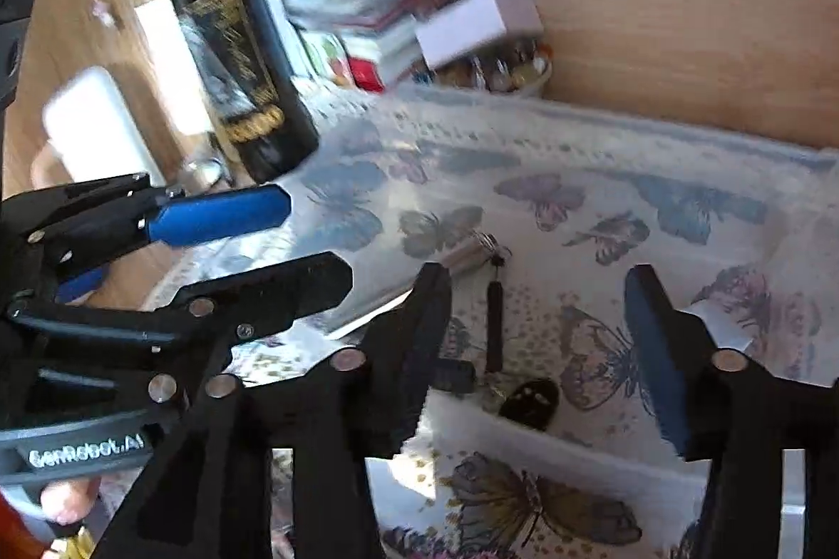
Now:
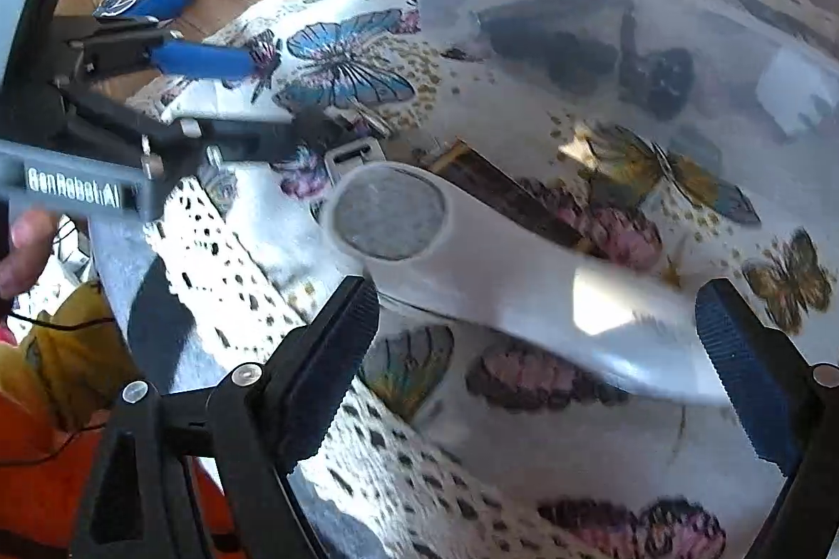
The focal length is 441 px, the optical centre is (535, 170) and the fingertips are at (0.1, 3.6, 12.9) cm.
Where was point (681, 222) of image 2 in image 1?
[551, 556]
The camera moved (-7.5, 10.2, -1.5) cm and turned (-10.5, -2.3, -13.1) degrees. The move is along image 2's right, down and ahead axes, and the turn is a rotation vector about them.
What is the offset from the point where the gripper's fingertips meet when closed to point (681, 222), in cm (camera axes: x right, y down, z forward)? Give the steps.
In image 1: (551, 556)
Lens distortion: too large to triangulate
Estimated depth: about 16.1 cm
Right of the camera: about 5.5 cm
Down from the camera: about 2.0 cm
From the fingertips = (right, down, depth) - fingertips = (5.5, 2.0, 16.1) - (0.1, 3.6, 12.9) = (5.4, -1.6, 3.2) cm
Is that point where the fingertips would close? no
